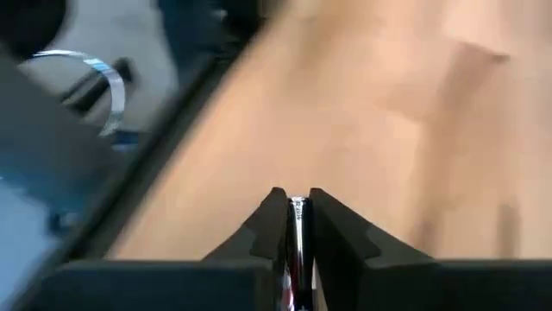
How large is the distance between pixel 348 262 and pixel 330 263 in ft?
0.04

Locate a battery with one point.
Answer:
[297, 246]

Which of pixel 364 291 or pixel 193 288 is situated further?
pixel 364 291

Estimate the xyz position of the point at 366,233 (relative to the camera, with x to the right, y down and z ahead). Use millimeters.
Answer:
(23, 19, 70)

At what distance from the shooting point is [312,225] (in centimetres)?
9.6

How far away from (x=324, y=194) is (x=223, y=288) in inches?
2.63

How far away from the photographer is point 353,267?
2.56 inches

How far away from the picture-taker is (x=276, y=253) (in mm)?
63

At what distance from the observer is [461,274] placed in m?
0.04

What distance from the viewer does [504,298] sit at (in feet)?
0.12

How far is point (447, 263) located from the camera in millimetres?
37

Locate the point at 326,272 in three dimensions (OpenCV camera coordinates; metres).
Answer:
(0.016, 0.035, 0.086)

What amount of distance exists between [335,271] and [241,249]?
3.0 cm

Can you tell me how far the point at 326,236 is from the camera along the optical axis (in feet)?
0.27

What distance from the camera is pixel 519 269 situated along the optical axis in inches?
1.39
